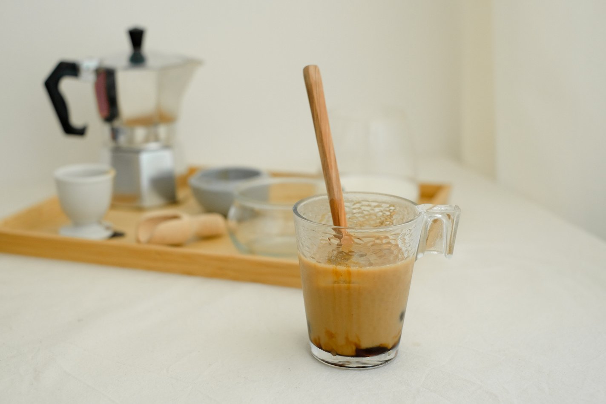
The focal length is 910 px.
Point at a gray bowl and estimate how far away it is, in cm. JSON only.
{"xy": [220, 186], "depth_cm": 85.1}
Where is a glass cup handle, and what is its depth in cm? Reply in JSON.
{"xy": [438, 229], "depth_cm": 58.2}
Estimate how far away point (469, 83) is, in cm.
108.9
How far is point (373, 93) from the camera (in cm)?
113.8
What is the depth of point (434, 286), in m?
0.70
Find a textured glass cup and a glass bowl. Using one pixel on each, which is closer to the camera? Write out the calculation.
Textured glass cup: pixel (364, 271), depth ≈ 55.6 cm
Glass bowl: pixel (268, 214), depth ≈ 74.8 cm
Comparison: 55.6 < 74.8
Answer: textured glass cup
